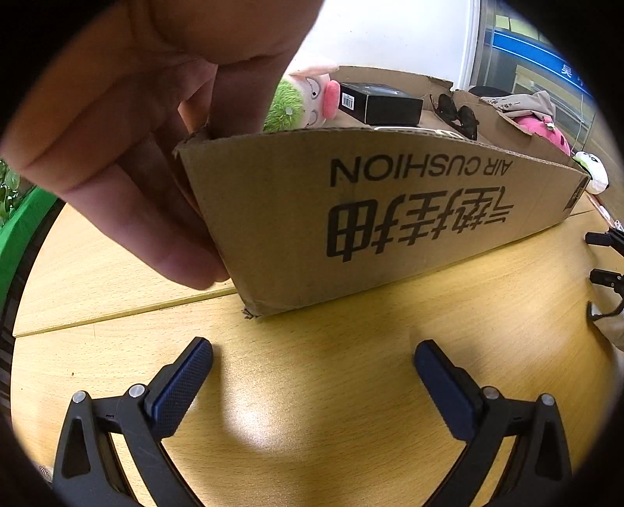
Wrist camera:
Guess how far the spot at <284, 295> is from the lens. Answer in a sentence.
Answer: It's roughly 10.5 centimetres from the lens.
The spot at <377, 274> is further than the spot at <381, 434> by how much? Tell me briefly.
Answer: Estimated 2.8 centimetres.
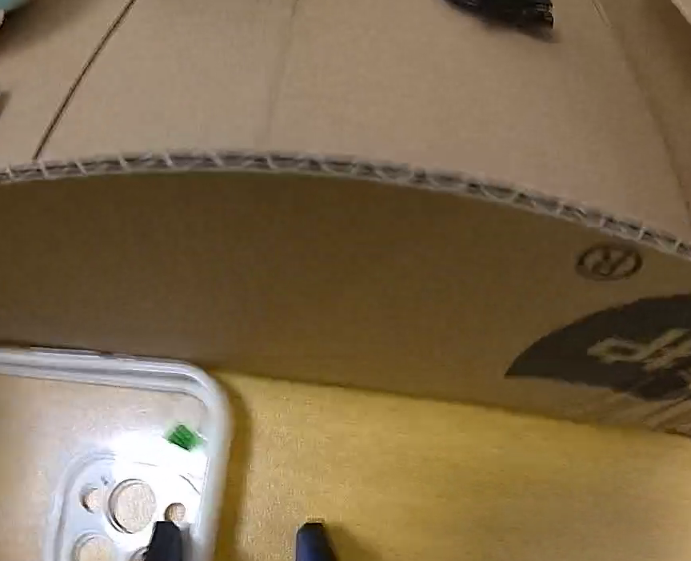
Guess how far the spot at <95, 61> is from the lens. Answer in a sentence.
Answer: It's roughly 18.9 centimetres from the lens.
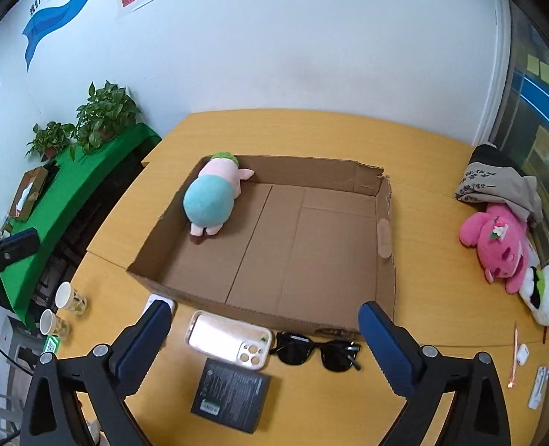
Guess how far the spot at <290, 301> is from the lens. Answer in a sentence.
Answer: It's roughly 36.8 centimetres from the lens.
